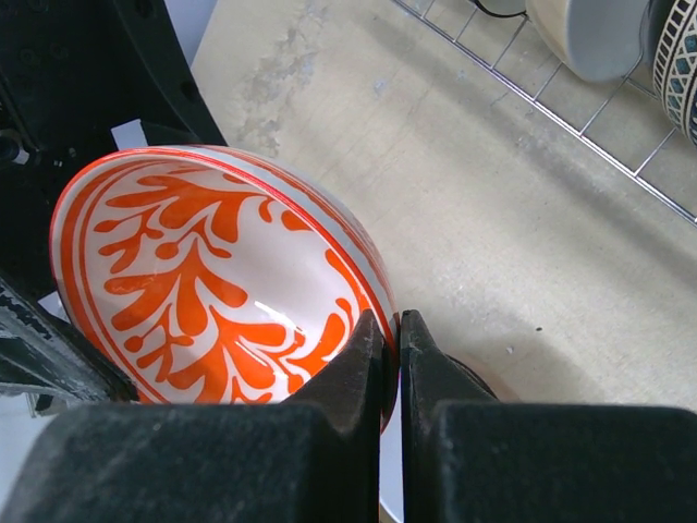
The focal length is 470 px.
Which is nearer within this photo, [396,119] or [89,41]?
[89,41]

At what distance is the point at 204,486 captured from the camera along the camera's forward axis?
32 mm

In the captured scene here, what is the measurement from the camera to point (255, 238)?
16.8cm

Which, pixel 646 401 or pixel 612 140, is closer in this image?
pixel 646 401

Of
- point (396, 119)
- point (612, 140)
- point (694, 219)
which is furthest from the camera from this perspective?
point (396, 119)

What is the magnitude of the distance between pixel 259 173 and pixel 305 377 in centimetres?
7.7

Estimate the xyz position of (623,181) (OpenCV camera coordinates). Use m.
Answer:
(0.169, -0.049, 0.274)

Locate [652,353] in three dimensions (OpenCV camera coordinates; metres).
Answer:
(0.177, 0.054, 0.257)

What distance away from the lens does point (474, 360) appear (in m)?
0.34

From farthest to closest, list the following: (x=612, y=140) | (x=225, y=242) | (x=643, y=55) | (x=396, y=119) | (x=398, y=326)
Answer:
(x=396, y=119), (x=612, y=140), (x=643, y=55), (x=225, y=242), (x=398, y=326)

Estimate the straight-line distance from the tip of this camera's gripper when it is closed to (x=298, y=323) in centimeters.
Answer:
3.8

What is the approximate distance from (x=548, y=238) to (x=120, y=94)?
0.25 metres

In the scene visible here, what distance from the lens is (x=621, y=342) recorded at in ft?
0.88

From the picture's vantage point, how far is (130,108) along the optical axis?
200 mm

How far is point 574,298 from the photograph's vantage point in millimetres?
291

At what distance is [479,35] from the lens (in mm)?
353

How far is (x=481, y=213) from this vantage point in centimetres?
34.3

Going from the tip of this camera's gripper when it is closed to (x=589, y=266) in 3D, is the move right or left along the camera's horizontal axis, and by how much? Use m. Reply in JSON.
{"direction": "right", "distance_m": 0.139}

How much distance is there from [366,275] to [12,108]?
144mm

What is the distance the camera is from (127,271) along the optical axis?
0.556 feet

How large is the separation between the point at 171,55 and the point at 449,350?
0.865 ft

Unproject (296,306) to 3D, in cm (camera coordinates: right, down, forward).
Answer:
(-1.8, 1.6, 16.9)

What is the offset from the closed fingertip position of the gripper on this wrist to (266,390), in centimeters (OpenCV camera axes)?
(-4.3, 2.9, 2.4)

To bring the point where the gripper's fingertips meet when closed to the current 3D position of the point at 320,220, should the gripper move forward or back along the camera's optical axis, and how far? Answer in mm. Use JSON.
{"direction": "back", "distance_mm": 24}

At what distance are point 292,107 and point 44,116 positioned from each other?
35.0 cm

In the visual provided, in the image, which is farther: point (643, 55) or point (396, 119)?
point (396, 119)

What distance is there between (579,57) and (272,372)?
189 millimetres
